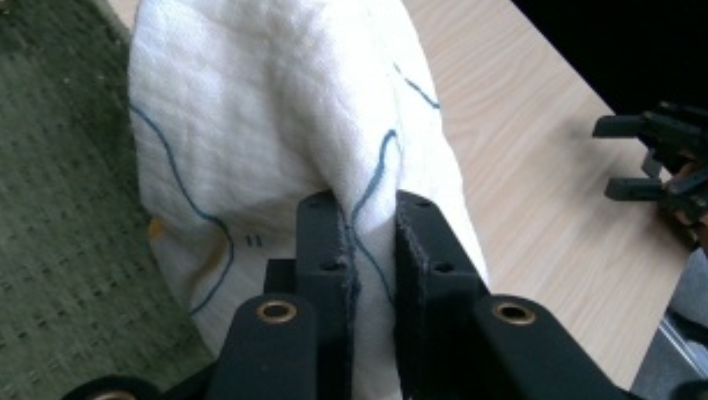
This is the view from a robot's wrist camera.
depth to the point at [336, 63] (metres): 0.09
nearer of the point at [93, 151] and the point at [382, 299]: point at [382, 299]
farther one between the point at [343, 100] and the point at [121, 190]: point at [121, 190]
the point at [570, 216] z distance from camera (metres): 0.47
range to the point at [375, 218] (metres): 0.09
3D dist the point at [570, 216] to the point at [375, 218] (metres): 0.43
